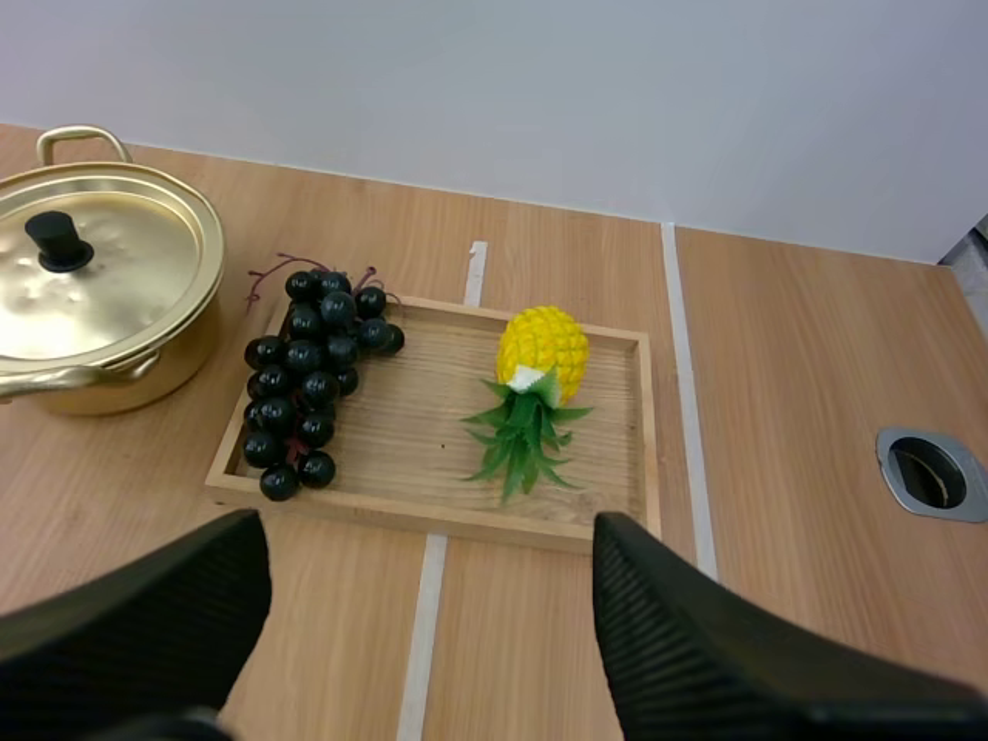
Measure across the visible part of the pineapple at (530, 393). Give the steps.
True span ≈ 12.1 cm
Opposite edges: (510, 496), (549, 305)
Apparent span = sqrt((549 - 510)^2 + (496 - 305)^2) = 195 px
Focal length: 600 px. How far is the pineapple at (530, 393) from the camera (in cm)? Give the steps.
Depth = focal length * true span / apparent span = 600 * 12.1 / 195 = 37.2 cm
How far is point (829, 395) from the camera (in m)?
0.446
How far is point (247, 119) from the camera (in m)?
0.487
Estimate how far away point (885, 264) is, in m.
0.539
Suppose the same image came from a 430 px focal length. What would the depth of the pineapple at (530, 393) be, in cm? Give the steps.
Depth = focal length * true span / apparent span = 430 * 12.1 / 195 = 26.7 cm
